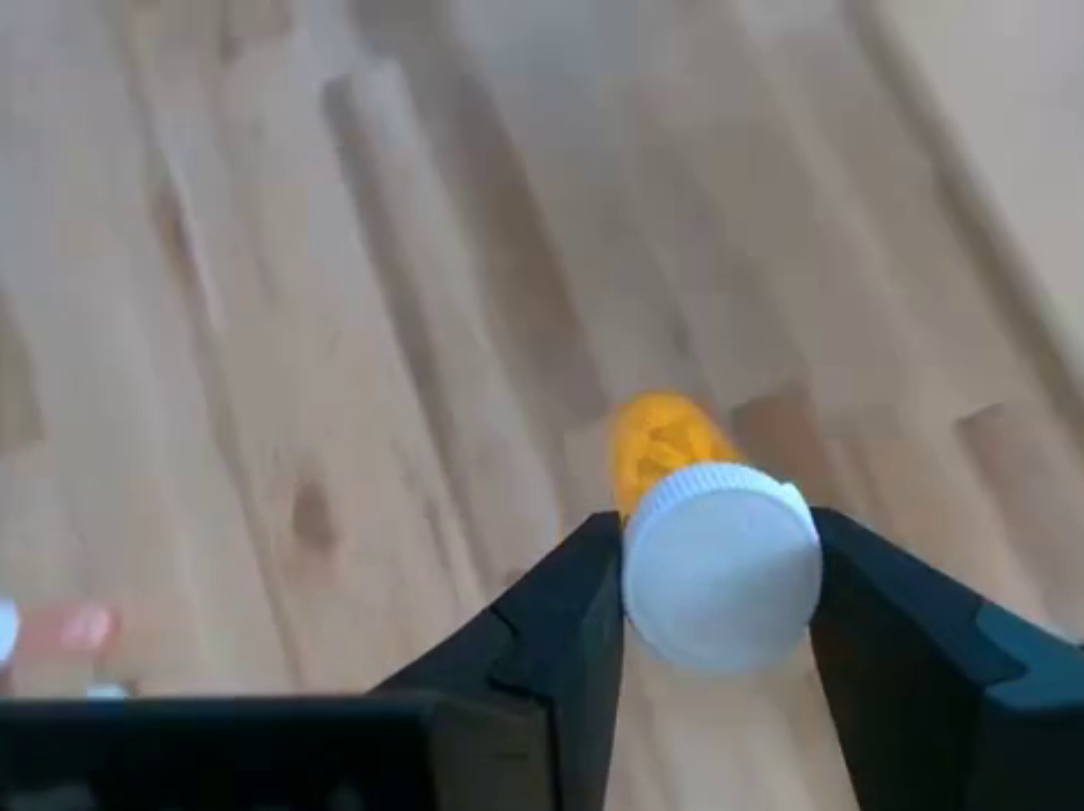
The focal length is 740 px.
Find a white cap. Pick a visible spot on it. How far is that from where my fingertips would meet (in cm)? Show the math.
Where the fingertips would meet: pixel (722, 539), depth ≈ 10.9 cm
White cap: pixel (720, 571), depth ≈ 9.3 cm
Ahead = object depth - fingertip depth = 9.3 - 10.9 = -1.6 cm
Right of the fingertips ≈ -0.2 cm
Down from the fingertips ≈ 0.1 cm
Total distance = √(ahead² + right² + down²) = √((-1.6)² + (-0.2)² + 0.1²) = 1.6 cm
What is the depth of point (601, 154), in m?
0.374
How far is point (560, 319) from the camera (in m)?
0.358
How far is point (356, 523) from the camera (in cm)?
34.4
